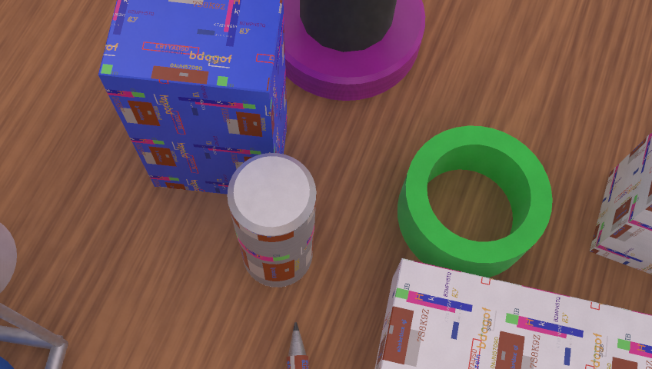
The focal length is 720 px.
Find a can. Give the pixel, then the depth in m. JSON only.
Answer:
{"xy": [274, 217], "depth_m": 0.419}

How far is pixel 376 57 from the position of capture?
577 millimetres

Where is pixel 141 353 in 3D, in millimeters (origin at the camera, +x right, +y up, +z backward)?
(-133, -122, -519)

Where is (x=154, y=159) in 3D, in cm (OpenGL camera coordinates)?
(-12.2, 1.8, -51.4)

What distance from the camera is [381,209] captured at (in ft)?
1.858

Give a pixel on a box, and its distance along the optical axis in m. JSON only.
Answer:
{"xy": [197, 85], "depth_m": 0.407}

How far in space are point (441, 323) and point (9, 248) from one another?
0.317m

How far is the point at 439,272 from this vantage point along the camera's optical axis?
19.44 inches

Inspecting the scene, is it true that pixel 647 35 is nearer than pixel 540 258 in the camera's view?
No

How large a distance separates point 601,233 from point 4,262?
0.442 meters

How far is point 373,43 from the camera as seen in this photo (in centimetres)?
57.9

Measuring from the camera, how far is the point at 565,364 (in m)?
0.474

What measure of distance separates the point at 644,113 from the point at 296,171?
34.0 cm

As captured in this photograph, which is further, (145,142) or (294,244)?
(145,142)

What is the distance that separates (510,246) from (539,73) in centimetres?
18.5

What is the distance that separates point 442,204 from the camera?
570mm

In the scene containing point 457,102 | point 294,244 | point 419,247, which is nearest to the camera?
point 294,244

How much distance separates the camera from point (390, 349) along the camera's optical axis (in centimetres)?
47.3

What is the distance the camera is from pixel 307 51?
1.893ft
